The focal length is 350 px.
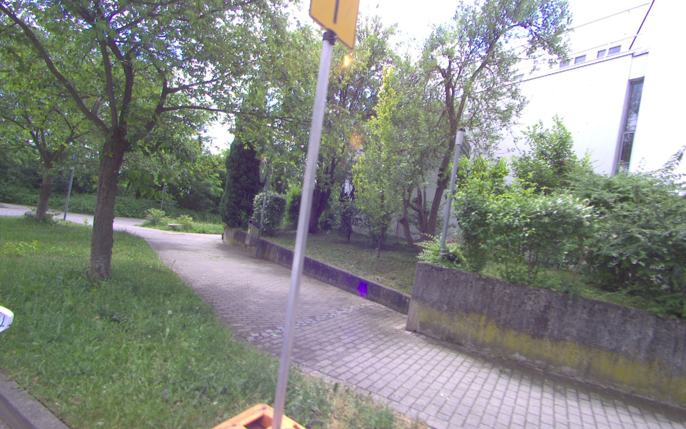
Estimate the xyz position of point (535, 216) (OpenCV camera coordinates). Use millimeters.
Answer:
(2482, -100, 4592)

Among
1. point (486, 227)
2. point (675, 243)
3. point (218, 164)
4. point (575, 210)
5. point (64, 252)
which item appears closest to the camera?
point (675, 243)

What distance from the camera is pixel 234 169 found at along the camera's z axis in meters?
14.9

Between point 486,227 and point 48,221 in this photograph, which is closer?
point 486,227

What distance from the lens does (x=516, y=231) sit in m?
4.55

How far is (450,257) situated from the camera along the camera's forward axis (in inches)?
208

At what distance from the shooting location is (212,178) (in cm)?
3291

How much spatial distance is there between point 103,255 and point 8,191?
2362cm

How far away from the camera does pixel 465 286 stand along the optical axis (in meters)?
4.87

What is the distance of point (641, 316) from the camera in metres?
3.93

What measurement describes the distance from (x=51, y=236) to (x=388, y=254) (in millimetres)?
9834

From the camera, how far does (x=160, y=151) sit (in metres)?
5.48

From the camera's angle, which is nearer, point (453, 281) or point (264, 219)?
point (453, 281)

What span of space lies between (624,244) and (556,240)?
2.31 ft

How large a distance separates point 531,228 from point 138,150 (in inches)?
214

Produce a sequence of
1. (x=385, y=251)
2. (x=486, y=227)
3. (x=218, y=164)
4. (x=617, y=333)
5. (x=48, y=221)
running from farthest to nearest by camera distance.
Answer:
(x=218, y=164) → (x=48, y=221) → (x=385, y=251) → (x=486, y=227) → (x=617, y=333)

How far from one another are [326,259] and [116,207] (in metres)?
5.22

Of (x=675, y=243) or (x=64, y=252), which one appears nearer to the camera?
(x=675, y=243)

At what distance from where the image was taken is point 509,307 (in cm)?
457

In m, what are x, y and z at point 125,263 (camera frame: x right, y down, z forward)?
(-4.46, 0.77, 7.18)

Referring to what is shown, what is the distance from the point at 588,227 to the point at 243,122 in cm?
600

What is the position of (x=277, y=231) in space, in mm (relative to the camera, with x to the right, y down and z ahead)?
(-2827, 291, 14925)

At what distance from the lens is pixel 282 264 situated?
34.9 feet
